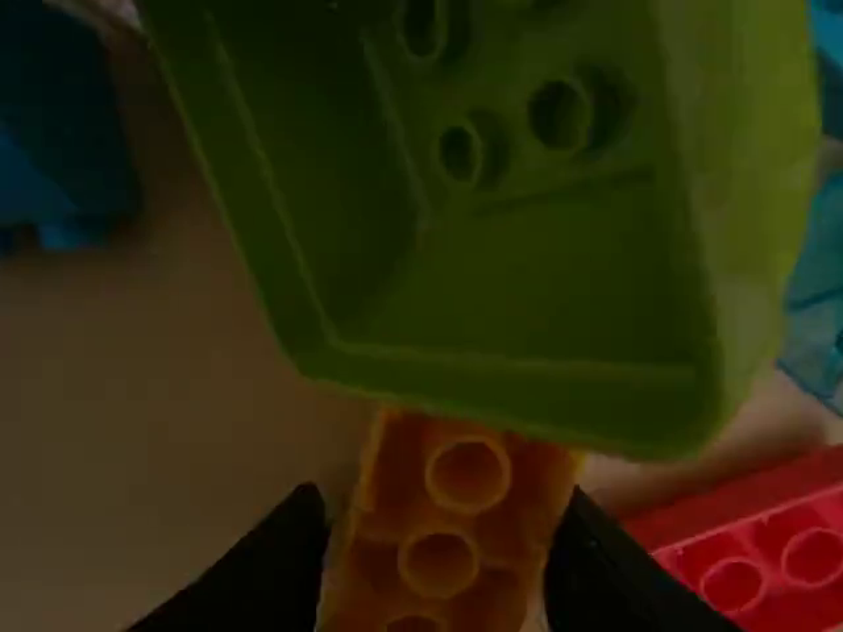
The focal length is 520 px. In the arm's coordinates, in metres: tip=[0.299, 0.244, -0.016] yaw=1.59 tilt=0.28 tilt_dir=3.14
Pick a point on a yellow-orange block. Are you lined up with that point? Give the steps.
Yellow-orange block: pixel (453, 527)
Spot straight below the gripper: (435, 507)
Offset right in the image ≈ 0.002 m
Offset up in the image ≈ 0.008 m, ignoring height (the point only appears below the landing spot because of the viewpoint)
Image right, in the arm's axes = (cos(yaw), sin(yaw)) = (cos(1.59), sin(1.59)) = (-0.019, 1.000)
Image up, in the arm's axes = (-sin(yaw), cos(yaw)) = (-1.000, -0.019)
Move = offset right × image right + offset up × image up = 0.002 × (-0.019, 1.000) + 0.008 × (-1.000, -0.019) = (-0.008, 0.002) m
Goal = tip + move = (0.299, 0.244) + (-0.008, 0.002) = (0.291, 0.246) m
Distance to move = √((-0.008)² + 0.002²) = 0.008 m
Lined up (within 0.02 m)? 0.008 < 0.02, so yes
